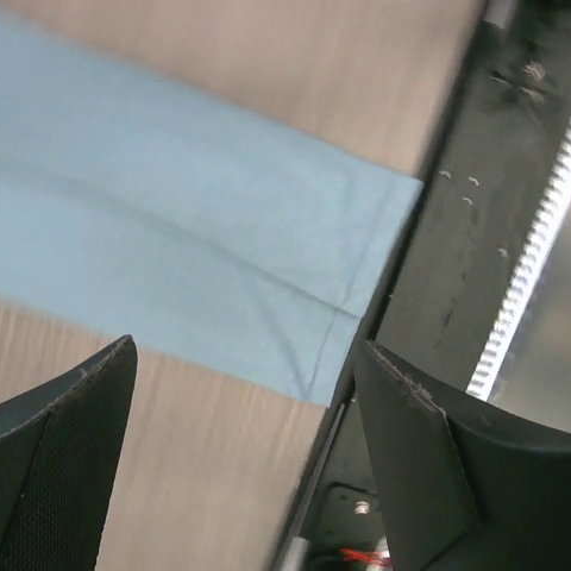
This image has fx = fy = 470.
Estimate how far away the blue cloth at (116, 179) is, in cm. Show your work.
Physical size ≈ 23.1 cm
Endpoints: (65, 316), (155, 77)
Size in pixels = √((155 - 65)² + (316 - 77)²) = 255 px
Depth = focal length · physical size / size in pixels = 470 · 23.1 / 255 = 42.6 cm
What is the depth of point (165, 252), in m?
0.429
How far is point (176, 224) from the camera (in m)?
0.426
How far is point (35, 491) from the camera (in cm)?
7.7
